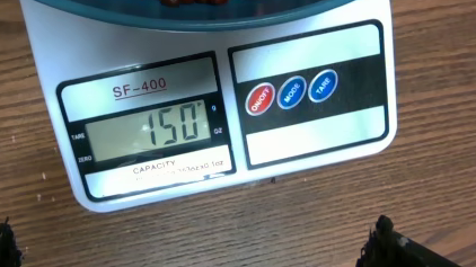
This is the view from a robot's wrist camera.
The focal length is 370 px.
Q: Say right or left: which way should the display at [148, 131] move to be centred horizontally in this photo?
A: Right
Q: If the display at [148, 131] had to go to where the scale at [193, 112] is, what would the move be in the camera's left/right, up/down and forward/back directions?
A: Right: 20 mm / up: 8 mm / back: 1 mm
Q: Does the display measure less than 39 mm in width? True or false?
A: True
